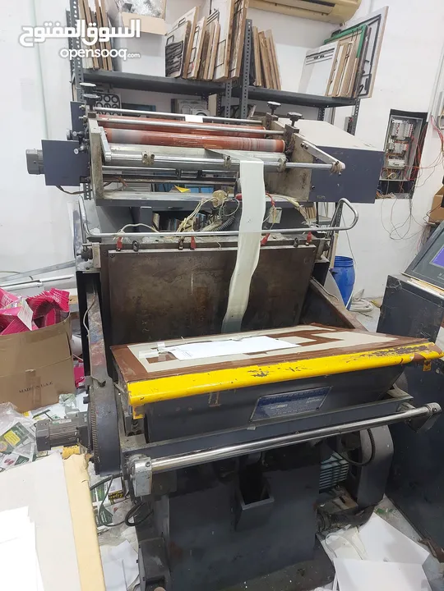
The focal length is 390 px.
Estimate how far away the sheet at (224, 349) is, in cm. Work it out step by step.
Edges: (168, 353), (286, 341)
Real size ≈ 31.5 cm
Size in pixels = √((286 − 168)² + (353 − 341)²) = 119 px
Depth = focal length × real size ÷ size in pixels = 390 × 31.5 ÷ 119 = 103.2 cm
